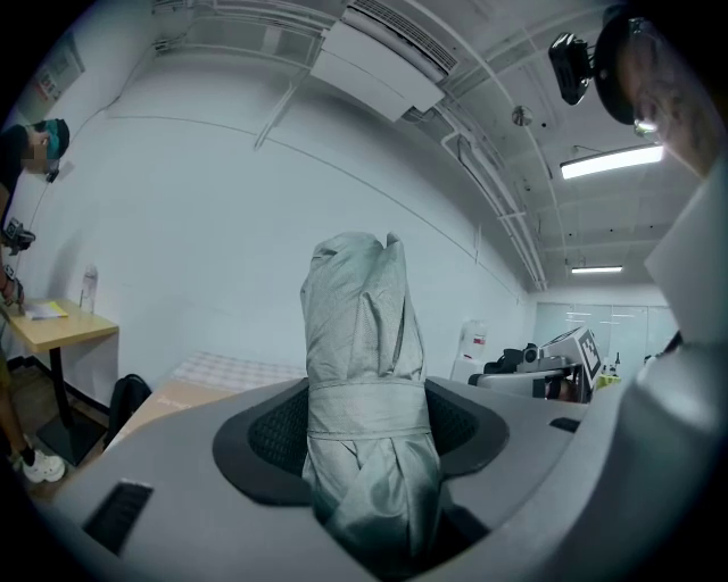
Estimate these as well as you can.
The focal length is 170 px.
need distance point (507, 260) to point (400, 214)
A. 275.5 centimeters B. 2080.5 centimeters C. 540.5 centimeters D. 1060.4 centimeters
A
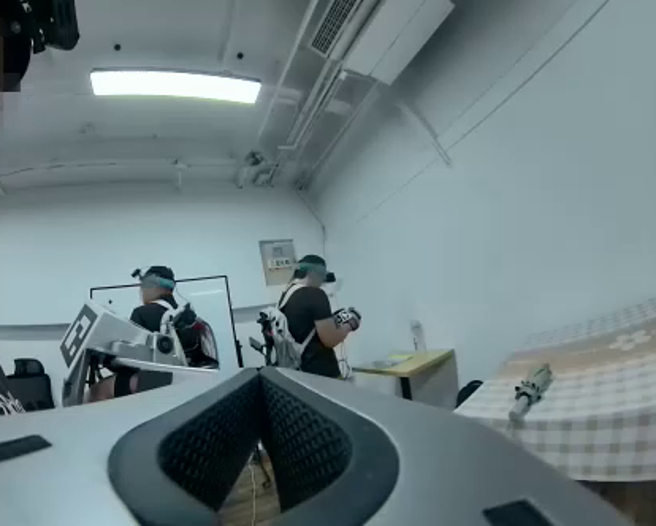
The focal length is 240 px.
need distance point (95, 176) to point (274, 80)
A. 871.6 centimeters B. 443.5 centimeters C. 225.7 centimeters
C
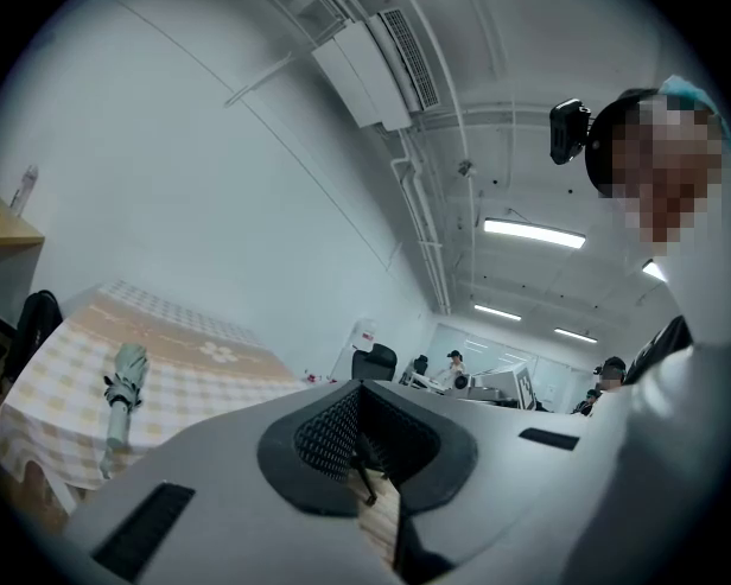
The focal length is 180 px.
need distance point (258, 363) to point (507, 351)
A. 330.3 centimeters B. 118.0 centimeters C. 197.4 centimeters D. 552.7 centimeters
D
